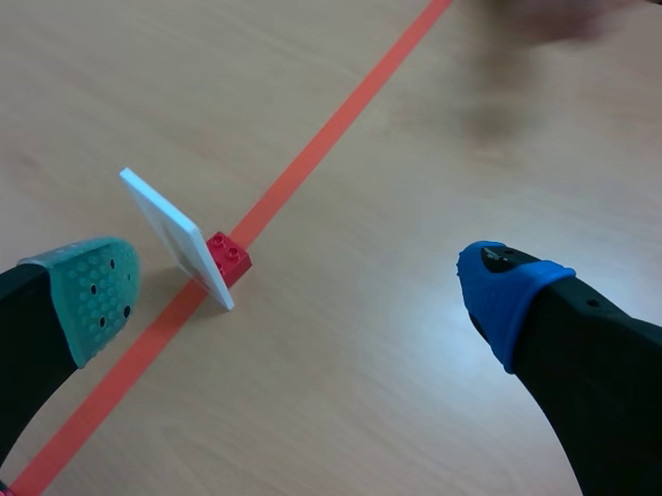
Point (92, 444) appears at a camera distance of 26.5 cm.
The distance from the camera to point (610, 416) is 6.8 cm.
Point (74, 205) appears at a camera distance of 34.7 cm.
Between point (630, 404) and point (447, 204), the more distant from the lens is point (447, 204).
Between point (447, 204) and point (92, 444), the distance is 31.6 cm.
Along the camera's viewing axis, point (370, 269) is 32.0 cm out.
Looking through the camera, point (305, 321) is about 30.2 cm away.
